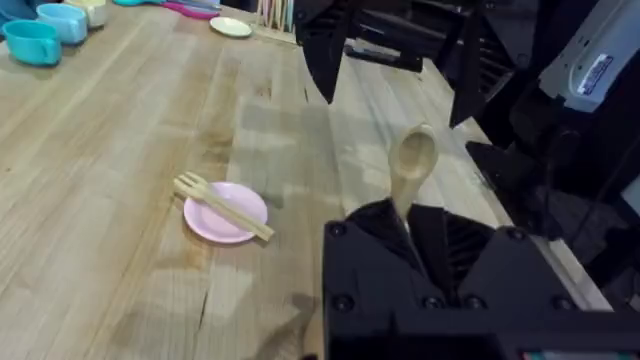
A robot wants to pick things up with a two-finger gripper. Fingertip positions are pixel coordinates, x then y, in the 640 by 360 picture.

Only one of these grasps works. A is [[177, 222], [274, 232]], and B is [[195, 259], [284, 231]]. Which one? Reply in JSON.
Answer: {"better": "A", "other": "slips"}

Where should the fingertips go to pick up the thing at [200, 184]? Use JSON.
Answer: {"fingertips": [[177, 215], [270, 213]]}

